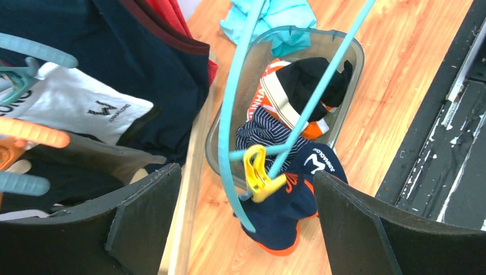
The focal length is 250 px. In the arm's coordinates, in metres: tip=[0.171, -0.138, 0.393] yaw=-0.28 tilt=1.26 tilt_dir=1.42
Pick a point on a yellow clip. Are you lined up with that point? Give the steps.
Yellow clip: pixel (263, 186)
Going straight down, the gripper lands at: (267, 183)
Gap right in the image ≈ -0.004 m
Gap up in the image ≈ -0.002 m
Image right, in the arm's axes = (cos(yaw), sin(yaw)) = (cos(-0.28), sin(-0.28)) = (0.961, -0.276)
Image up, in the arm's axes = (-sin(yaw), cos(yaw)) = (0.276, 0.961)
Move = gap right * image right + gap up * image up = -0.004 * (0.961, -0.276) + (-0.002) * (0.276, 0.961) = (-0.004, -0.001) m
Goal = tip + move = (0.171, -0.138) + (-0.004, -0.001) = (0.167, -0.139) m
Distance to move = sqrt((-0.004)^2 + (-0.001)^2) = 0.004 m
Lined up (within 0.02 m)? 0.004 < 0.02, so yes
